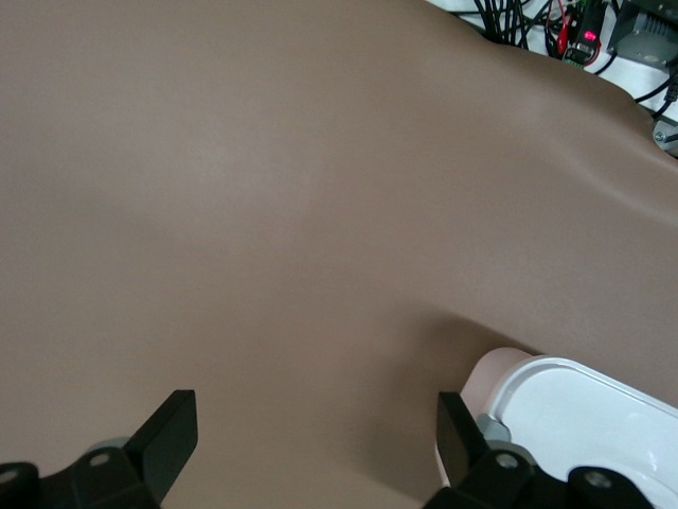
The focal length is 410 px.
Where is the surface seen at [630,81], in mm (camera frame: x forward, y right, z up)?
(541, 383, 236)

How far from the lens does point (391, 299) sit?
556mm

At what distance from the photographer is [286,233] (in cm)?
55.3

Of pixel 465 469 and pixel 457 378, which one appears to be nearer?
pixel 465 469

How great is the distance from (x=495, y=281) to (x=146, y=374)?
0.494 metres

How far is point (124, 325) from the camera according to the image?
56.0 cm

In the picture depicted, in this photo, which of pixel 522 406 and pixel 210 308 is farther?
pixel 210 308

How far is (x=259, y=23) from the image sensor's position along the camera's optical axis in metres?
0.539

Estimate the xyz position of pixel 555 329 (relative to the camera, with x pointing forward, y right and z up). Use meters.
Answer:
(0.556, 0.291, -0.096)

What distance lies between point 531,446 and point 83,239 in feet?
1.972

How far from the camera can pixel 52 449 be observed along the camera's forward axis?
57.0cm

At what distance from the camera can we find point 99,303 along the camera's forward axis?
0.559m

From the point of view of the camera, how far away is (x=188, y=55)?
54.1 centimetres

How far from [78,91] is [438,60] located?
1.577ft

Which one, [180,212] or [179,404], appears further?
[180,212]

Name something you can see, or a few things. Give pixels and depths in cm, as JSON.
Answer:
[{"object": "box", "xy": [560, 408], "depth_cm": 40.5}]

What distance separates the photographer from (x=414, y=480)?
0.568m

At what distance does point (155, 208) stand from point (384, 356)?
1.212 ft
